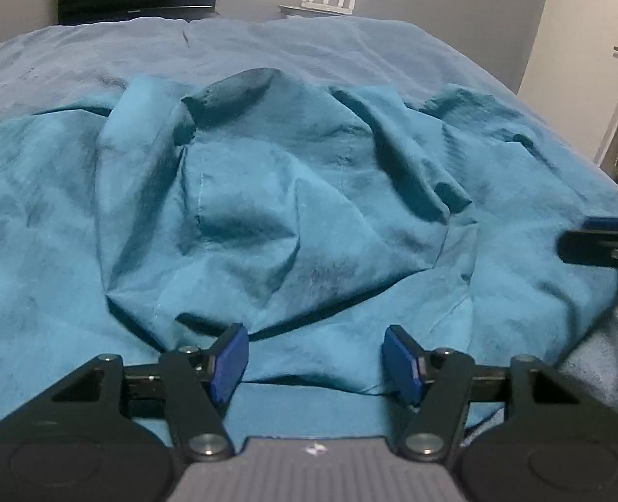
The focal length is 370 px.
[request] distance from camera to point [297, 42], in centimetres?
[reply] Approximately 61.7 cm.
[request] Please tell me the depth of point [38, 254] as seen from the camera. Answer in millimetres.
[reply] Approximately 154 mm.
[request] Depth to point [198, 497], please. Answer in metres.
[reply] Approximately 0.046 m.
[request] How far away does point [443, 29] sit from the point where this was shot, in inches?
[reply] Approximately 67.2 in.
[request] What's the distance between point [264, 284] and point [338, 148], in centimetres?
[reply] Approximately 10.9 cm.
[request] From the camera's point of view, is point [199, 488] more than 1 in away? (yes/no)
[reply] Yes.
